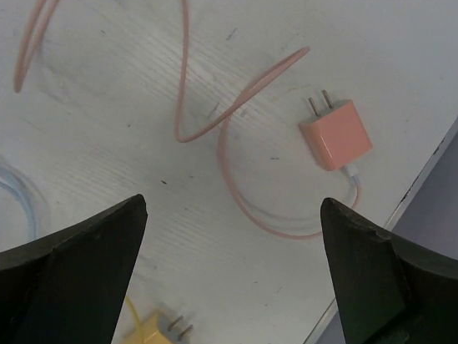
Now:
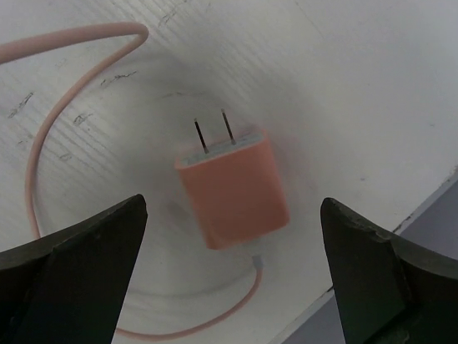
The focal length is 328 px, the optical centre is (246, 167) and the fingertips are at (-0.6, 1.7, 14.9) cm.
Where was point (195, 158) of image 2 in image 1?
[311, 120]
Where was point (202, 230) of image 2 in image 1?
[321, 160]
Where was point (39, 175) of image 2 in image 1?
[225, 150]
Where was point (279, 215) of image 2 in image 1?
[366, 144]
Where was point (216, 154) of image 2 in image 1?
[323, 115]
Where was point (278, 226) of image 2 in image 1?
[366, 150]
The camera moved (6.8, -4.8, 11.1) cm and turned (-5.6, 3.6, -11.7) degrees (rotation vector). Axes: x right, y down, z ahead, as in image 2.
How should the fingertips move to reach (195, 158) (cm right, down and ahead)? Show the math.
Same point in image 1: (311, 120)
Lens distortion: small
Corrected for the turn = (311, 120) rotated by (5.6, -3.6, 11.7) degrees = (302, 100)
Shift in x = 302 - 195 = 107 px
Pixels from centre = 302 - 246 = 56 px
Depth = (focal length × move right - pixels from centre × move ahead) / shift = (328 × 6.8 - 56 × 11.1) / 107 = (2230.4 - 621.6) / 107 = 1608.8 / 107 = 15.0 cm
Right of the camera = (x - centre x) × depth / focal length = (195 - 246) × 15.0 / 328 = -2.3 cm
Down from the camera = (y - centre y) × depth / focal length = (158 - 167) × 15.0 / 328 = -0.4 cm
Offset = (right, down, depth) - fingertips = (-2.3, -0.4, 15.0) - (-0.6, 1.7, 14.9) = (-1.7, -2.1, 0.1) cm
Would closing now pinch that exact spot? no
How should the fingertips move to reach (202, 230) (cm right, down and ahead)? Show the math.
Same point in image 1: (321, 160)
Lens distortion: small
Corrected for the turn = (321, 160) rotated by (5.6, -3.6, 11.7) degrees = (303, 141)
Shift in x = 303 - 202 = 101 px
Pixels from centre = 303 - 246 = 57 px
Depth = (focal length × move right - pixels from centre × move ahead) / shift = (328 × 6.8 - 57 × 11.1) / 101 = (2230.4 - 632.7) / 101 = 1597.7 / 101 = 15.8 cm
Right of the camera = (x - centre x) × depth / focal length = (202 - 246) × 15.8 / 328 = -2.1 cm
Down from the camera = (y - centre y) × depth / focal length = (230 - 167) × 15.8 / 328 = 3.0 cm
Offset = (right, down, depth) - fingertips = (-2.1, 3.0, 15.8) - (-0.6, 1.7, 14.9) = (-1.5, 1.3, 0.9) cm
Would closing now pinch that exact spot? maybe
